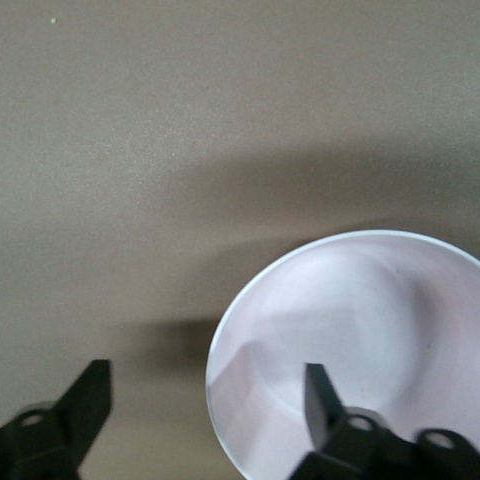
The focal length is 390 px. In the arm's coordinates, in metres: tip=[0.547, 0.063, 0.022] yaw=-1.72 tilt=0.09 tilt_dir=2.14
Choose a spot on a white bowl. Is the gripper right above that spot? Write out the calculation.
White bowl: pixel (423, 340)
Where the gripper would land: (207, 390)
Gap right in the picture ~ 0.099 m
Gap up in the picture ~ 0.012 m
Picture right, in the arm's axes = (cos(yaw), sin(yaw)) = (cos(-1.72), sin(-1.72)) = (-0.149, -0.989)
Picture up, in the arm's axes = (-sin(yaw), cos(yaw)) = (0.989, -0.149)
Move = gap right * picture right + gap up * picture up = 0.099 * (-0.149, -0.989) + 0.012 * (0.989, -0.149) = (-0.003, -0.100) m
Goal = tip + move = (0.547, 0.063) + (-0.003, -0.100) = (0.544, -0.037) m
Length of the move = sqrt((-0.003)**2 + (-0.100)**2) = 0.100 m
Lined up (within 0.02 m)? 0.100 >= 0.02, so no
